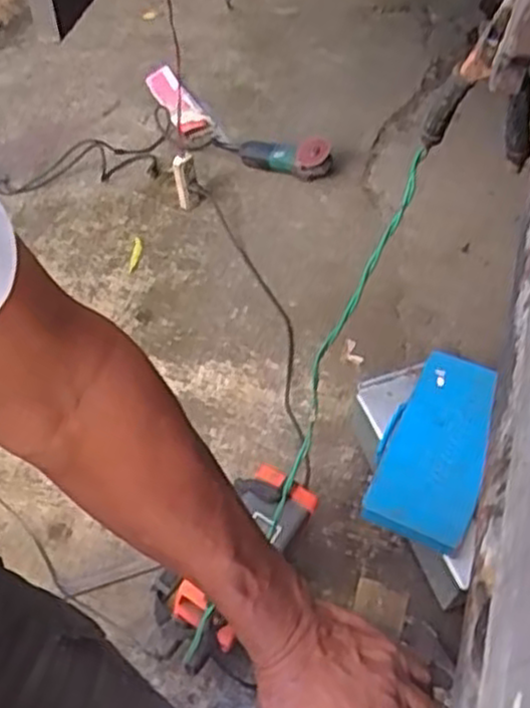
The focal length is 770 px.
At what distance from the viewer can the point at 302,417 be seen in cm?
141.2

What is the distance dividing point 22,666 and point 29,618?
0.033m

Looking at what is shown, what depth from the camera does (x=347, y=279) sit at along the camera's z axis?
154.1 centimetres

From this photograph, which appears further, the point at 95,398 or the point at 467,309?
the point at 467,309

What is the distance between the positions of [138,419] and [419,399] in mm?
891

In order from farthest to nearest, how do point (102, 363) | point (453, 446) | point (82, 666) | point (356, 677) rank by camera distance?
1. point (453, 446)
2. point (82, 666)
3. point (356, 677)
4. point (102, 363)

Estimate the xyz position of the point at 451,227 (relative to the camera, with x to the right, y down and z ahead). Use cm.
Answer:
(39.1, -26.6, 163.2)

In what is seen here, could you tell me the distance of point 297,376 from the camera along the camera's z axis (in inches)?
57.32

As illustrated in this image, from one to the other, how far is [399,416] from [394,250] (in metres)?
0.479

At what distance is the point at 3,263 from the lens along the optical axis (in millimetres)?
306

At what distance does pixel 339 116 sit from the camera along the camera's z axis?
1.886 m

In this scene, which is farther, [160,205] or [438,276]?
[160,205]

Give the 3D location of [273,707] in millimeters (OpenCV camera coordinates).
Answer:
(5, 227, 500)

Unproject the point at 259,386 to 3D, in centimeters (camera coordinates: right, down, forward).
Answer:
(-1.1, 6.1, 146.7)

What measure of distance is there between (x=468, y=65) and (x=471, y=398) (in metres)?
0.676

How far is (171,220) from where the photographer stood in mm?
1758

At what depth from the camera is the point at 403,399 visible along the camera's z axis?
1273mm

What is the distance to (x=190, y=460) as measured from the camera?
0.423m

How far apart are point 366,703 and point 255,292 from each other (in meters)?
1.145

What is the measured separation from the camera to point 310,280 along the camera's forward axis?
1594 mm

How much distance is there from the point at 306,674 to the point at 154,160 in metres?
1.562

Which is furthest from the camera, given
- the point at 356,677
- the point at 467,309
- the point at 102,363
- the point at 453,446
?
the point at 467,309

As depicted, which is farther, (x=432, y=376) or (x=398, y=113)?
(x=398, y=113)
